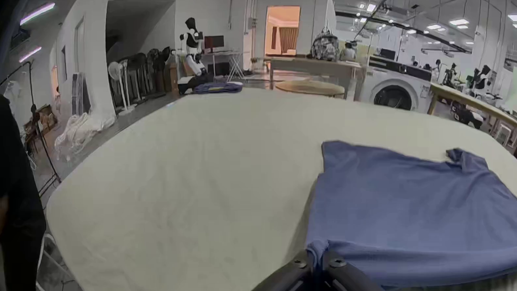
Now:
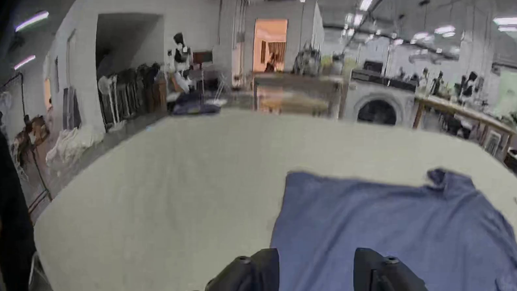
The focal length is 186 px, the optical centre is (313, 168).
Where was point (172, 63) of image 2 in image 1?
[184, 47]
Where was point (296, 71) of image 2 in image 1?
[313, 55]
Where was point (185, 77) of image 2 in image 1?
[197, 60]
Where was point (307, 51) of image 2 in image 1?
[325, 36]
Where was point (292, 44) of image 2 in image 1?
[304, 29]
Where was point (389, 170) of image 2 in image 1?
[411, 147]
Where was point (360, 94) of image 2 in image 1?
[377, 79]
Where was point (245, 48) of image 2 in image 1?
[257, 33]
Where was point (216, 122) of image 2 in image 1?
[239, 100]
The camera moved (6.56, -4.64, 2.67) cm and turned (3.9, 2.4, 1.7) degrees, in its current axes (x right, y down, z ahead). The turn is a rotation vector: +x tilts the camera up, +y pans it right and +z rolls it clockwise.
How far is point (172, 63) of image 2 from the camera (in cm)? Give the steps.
Same point in image 1: (184, 47)
Lens distortion: too large to triangulate
Depth by eye ~ 240.0 cm
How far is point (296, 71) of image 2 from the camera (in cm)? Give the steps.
Same point in image 1: (313, 55)
Lens distortion: too large to triangulate
Depth by eye ~ 158.5 cm
